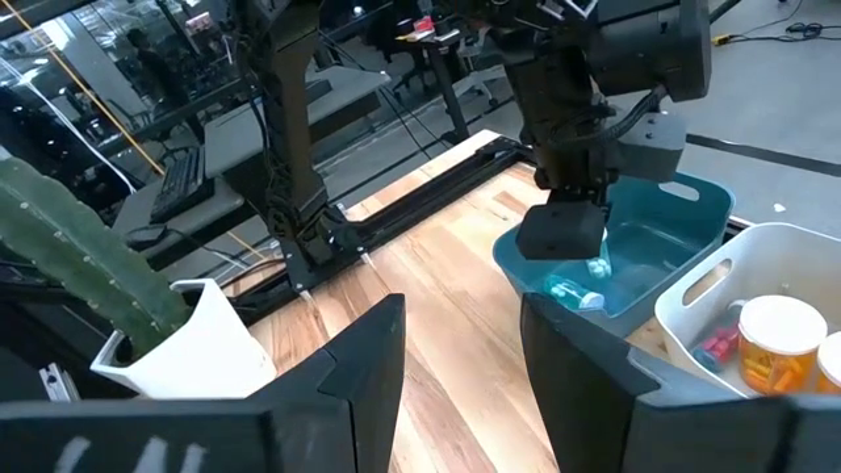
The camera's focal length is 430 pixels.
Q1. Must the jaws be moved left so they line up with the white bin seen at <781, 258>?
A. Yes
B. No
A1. B

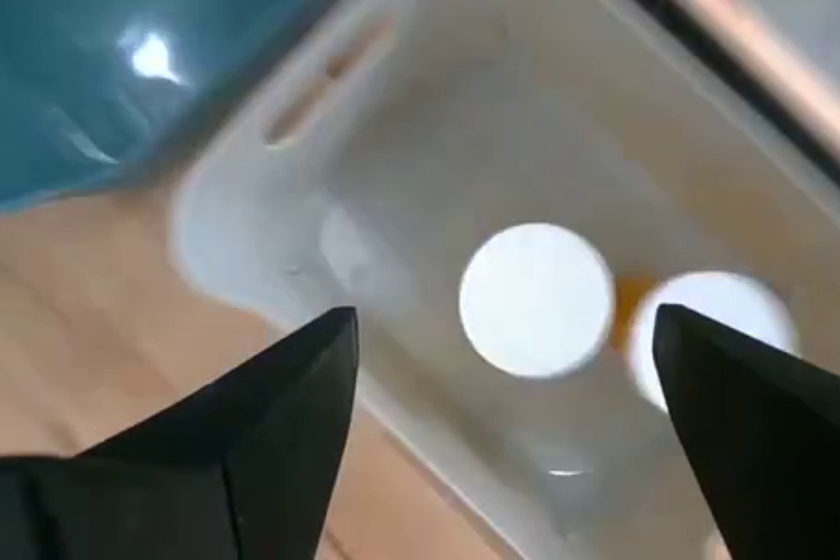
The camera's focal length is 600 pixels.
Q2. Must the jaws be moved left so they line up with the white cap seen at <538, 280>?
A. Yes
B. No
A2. B

